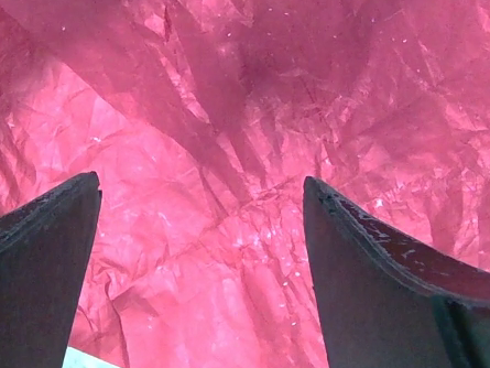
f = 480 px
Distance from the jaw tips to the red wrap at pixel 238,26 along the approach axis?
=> 12.3 centimetres ahead.
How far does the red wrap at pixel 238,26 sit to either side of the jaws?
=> Looks like 1.5 centimetres right.
